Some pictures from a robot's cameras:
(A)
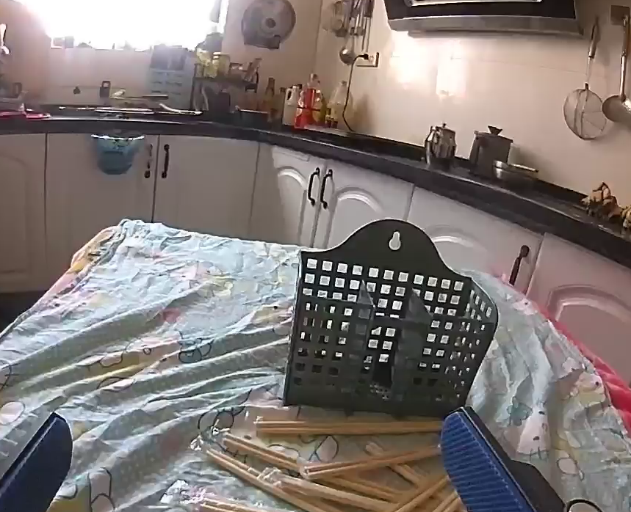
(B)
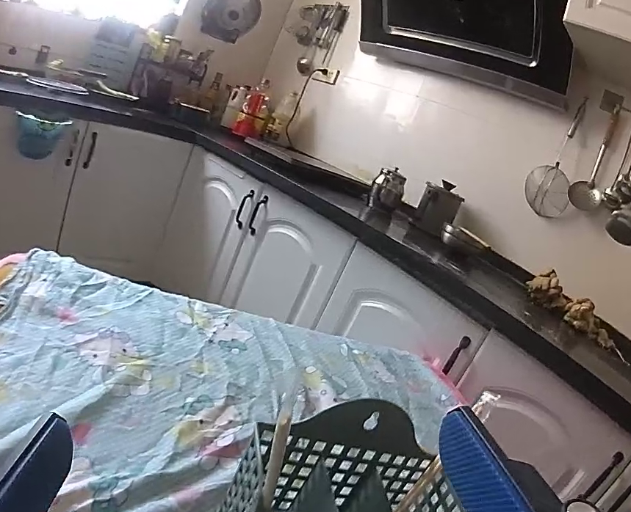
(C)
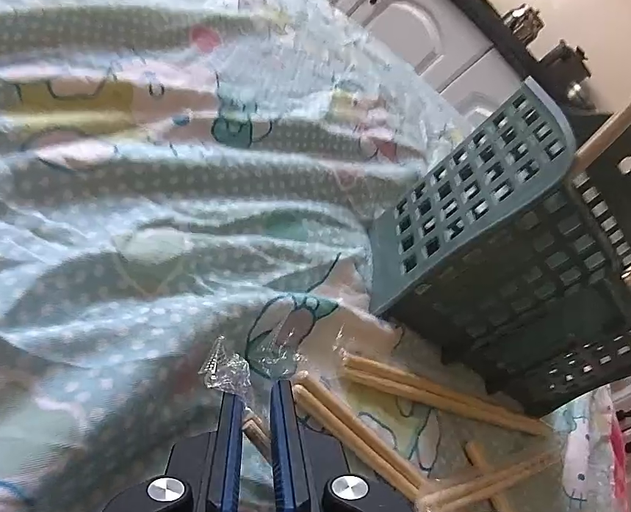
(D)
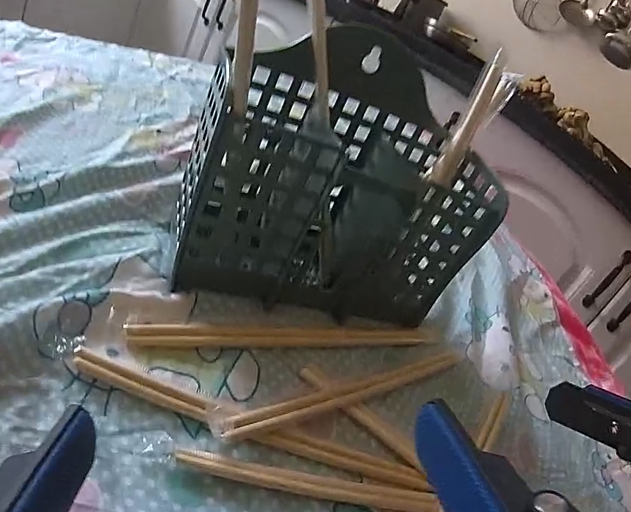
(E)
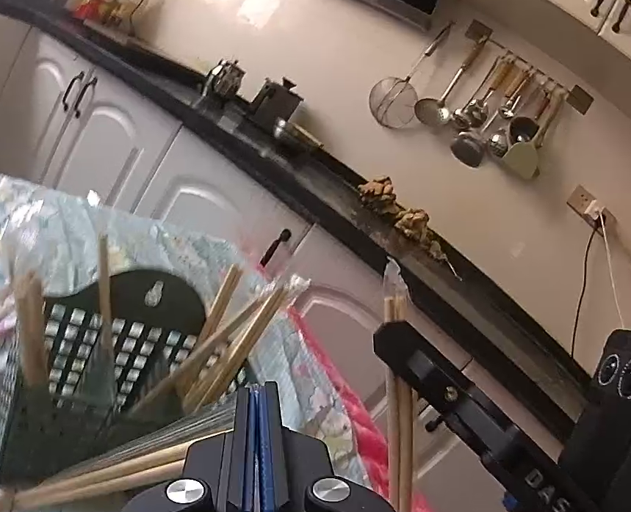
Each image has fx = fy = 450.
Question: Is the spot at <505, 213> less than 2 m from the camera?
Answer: Yes.

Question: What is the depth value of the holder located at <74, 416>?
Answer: Approximately 0.224 m.

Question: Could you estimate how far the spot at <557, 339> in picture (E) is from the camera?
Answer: Approximately 1.200 m.

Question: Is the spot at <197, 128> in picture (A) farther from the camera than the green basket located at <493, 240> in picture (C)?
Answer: Yes.

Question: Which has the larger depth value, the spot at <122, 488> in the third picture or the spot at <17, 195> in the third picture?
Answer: The spot at <17, 195> in the third picture.

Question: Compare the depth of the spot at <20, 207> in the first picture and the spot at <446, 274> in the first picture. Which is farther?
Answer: The spot at <20, 207> in the first picture.

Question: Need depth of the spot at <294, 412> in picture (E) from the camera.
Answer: Approximately 0.510 m.

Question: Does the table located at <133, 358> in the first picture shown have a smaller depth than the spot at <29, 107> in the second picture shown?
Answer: Yes.

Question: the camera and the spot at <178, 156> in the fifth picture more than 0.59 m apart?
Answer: Yes.

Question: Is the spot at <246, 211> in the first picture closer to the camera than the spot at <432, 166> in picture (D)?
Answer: No.

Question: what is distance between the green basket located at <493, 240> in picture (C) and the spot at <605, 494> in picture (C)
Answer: Approximately 0.368 m.

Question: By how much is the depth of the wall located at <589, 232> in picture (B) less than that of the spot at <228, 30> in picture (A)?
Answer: 0.878 m.

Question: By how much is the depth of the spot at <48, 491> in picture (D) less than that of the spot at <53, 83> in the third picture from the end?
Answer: 0.081 m.

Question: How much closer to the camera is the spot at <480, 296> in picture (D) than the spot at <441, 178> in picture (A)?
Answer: 0.652 m.

